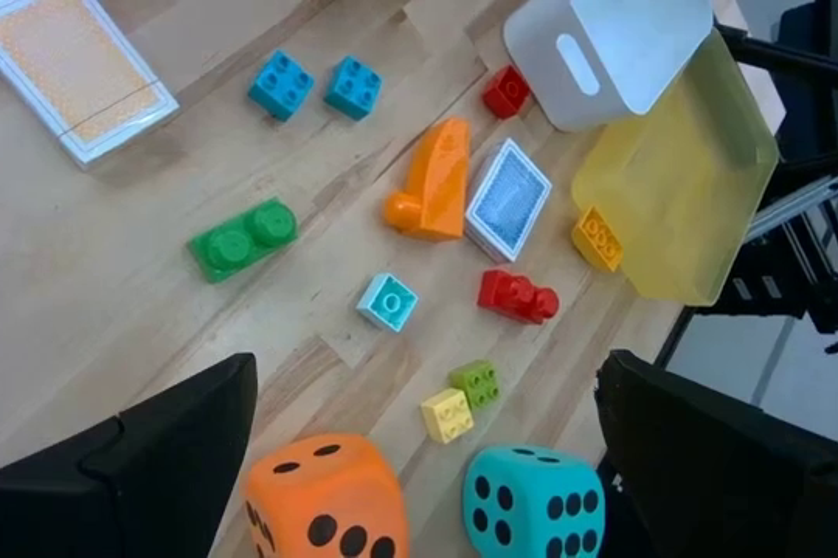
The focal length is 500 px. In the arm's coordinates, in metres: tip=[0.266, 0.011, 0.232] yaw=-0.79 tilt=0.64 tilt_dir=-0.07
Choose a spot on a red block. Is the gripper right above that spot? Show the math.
Red block: pixel (511, 296)
Going straight down, the gripper lands at: (209, 333)
Offset right in the image ≈ 0.234 m
Offset up in the image ≈ 0.026 m
Image right, in the arm's axes = (cos(yaw), sin(yaw)) = (cos(-0.79), sin(-0.79)) = (0.704, -0.710)
Image up, in the arm's axes = (-sin(yaw), cos(yaw)) = (0.710, 0.704)
Move = offset right × image right + offset up × image up = 0.234 × (0.704, -0.710) + 0.026 × (0.710, 0.704) = (0.183, -0.148) m
New position = tip + move = (0.266, 0.011) + (0.183, -0.148) = (0.449, -0.137) m
Length of the move = √(0.183² + (-0.148)²) = 0.235 m
Lined up (within 0.02 m)? 0.235 ≥ 0.02, so no
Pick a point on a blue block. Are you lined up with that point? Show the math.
Blue block: pixel (280, 87)
Going straight down, the gripper lands at: (209, 333)
Offset right in the image ≈ 0.039 m
Offset up in the image ≈ 0.164 m
Image right, in the arm's axes = (cos(yaw), sin(yaw)) = (cos(-0.79), sin(-0.79)) = (0.704, -0.710)
Image up, in the arm's axes = (-sin(yaw), cos(yaw)) = (0.710, 0.704)
Move = offset right × image right + offset up × image up = 0.039 × (0.704, -0.710) + 0.164 × (0.710, 0.704) = (0.144, 0.088) m
New position = tip + move = (0.266, 0.011) + (0.144, 0.088) = (0.410, 0.099) m
Length of the move = √(0.144² + 0.088²) = 0.169 m
Lined up (within 0.02 m)? 0.169 ≥ 0.02, so no
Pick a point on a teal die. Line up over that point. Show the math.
Teal die: pixel (533, 493)
Going straight down, the gripper lands at: (209, 333)
Offset right in the image ≈ 0.210 m
Offset up in the image ≈ -0.116 m
Image right, in the arm's axes = (cos(yaw), sin(yaw)) = (cos(-0.79), sin(-0.79)) = (0.704, -0.710)
Image up, in the arm's axes = (-sin(yaw), cos(yaw)) = (0.710, 0.704)
Move = offset right × image right + offset up × image up = 0.210 × (0.704, -0.710) + (-0.116) × (0.710, 0.704) = (0.065, -0.231) m
New position = tip + move = (0.266, 0.011) + (0.065, -0.231) = (0.331, -0.220) m
Length of the move = √(0.065² + (-0.231)²) = 0.240 m
Lined up already (within 0.02 m)? 0.240 ≥ 0.02, so no
